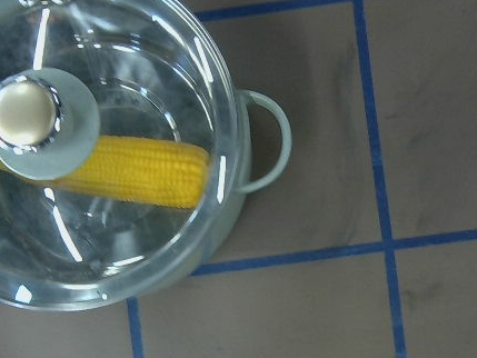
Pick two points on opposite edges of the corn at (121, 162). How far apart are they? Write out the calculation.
True size ≈ 4.8 cm
Edges: (116, 198), (125, 137)
Size in pixels = √((125 - 116)² + (198 - 137)²) = 62 px
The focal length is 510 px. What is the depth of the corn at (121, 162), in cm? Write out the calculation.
Distance = focal length × true size / size in pixels = 510 × 4.8 / 62 = 39.5 cm
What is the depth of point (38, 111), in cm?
28.8
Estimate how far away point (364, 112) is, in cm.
47.5
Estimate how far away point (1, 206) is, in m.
0.403
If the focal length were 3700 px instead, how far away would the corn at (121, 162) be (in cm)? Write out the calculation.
Distance = focal length × true size / size in pixels = 3700 × 4.8 / 62 = 286.5 cm
